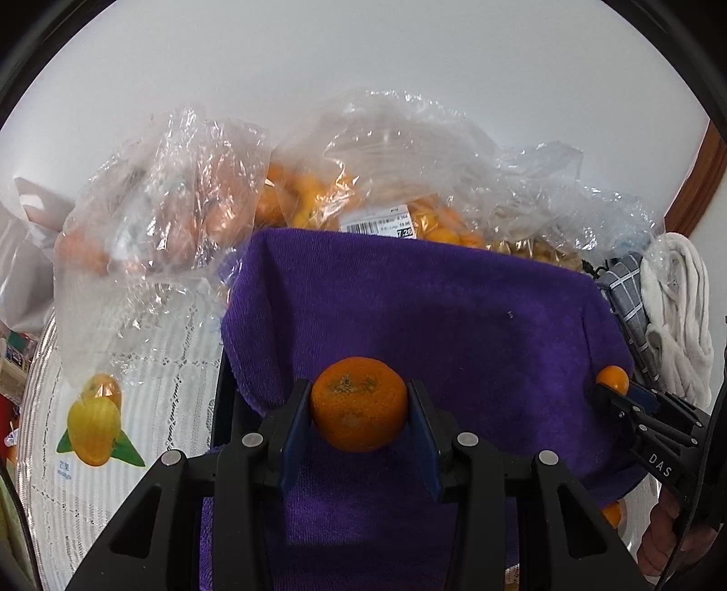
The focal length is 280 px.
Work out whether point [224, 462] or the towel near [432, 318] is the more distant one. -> The towel near [432, 318].
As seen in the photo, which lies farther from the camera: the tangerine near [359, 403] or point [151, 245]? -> Point [151, 245].
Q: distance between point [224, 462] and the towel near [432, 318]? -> Around 164 millimeters.
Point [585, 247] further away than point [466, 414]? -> Yes.
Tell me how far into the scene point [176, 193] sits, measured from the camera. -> Around 156 millimeters.
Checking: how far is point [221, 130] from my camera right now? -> Around 164 millimeters.
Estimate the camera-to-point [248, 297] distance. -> Around 145 millimeters.
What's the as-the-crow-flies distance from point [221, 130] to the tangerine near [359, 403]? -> Around 216 millimeters.
